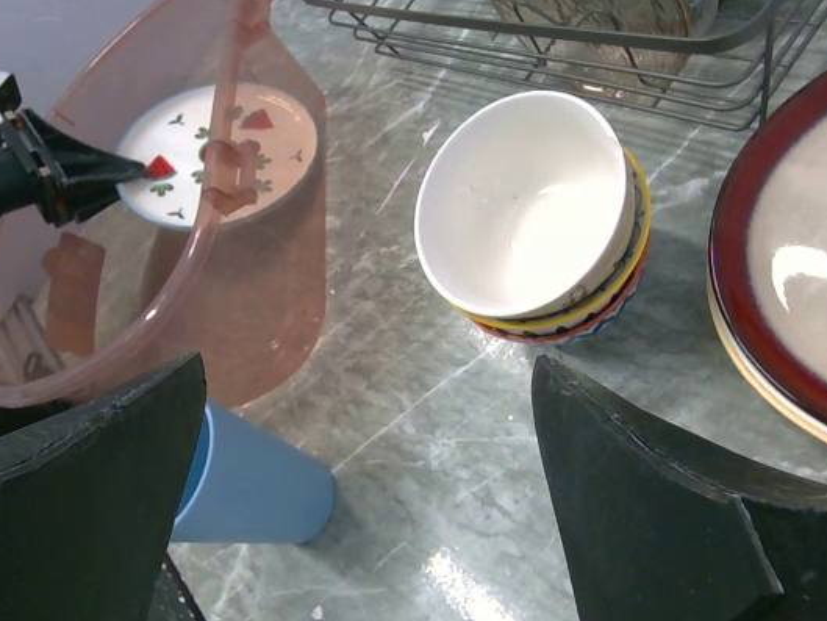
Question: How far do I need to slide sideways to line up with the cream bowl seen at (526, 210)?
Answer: Best guess: 8.5 centimeters to the right.

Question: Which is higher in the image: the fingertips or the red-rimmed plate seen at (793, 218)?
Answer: The red-rimmed plate seen at (793, 218) is higher in the image.

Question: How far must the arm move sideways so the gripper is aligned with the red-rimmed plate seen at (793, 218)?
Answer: Something like 21.1 centimeters to the right.

